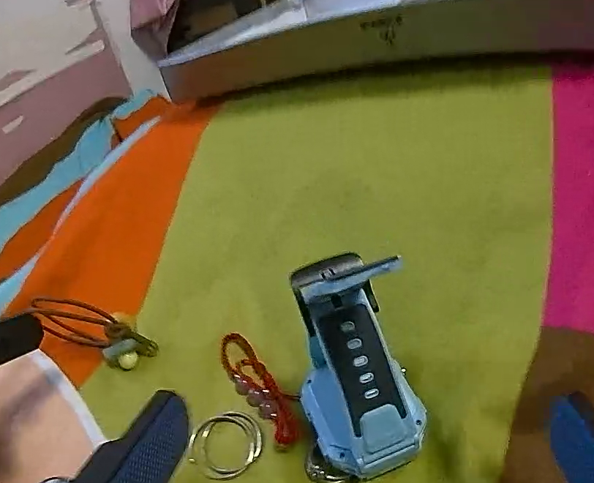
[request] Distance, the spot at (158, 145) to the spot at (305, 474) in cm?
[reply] 25.7
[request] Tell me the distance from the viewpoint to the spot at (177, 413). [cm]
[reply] 10.3
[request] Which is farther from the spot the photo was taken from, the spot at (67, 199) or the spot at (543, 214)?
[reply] spot at (67, 199)
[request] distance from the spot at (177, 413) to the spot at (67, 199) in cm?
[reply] 79.8
